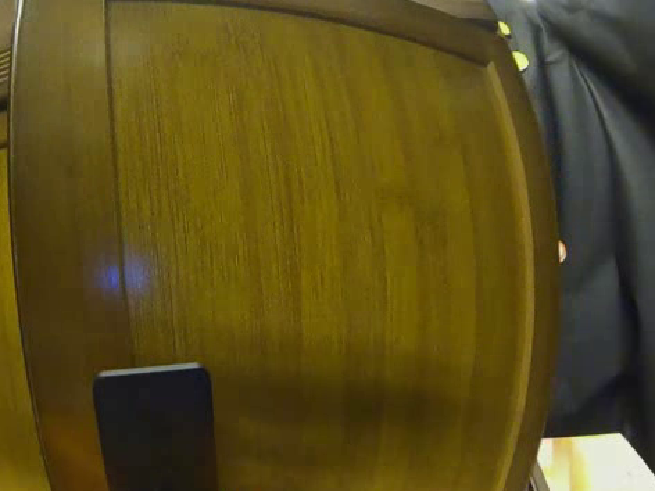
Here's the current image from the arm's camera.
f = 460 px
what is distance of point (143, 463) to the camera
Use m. 0.096m.
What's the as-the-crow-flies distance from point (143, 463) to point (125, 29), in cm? 17.2cm.
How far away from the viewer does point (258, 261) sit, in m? 0.162m.
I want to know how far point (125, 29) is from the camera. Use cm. 14.4cm.
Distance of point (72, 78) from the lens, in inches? 5.3in.
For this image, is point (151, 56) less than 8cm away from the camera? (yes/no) No.
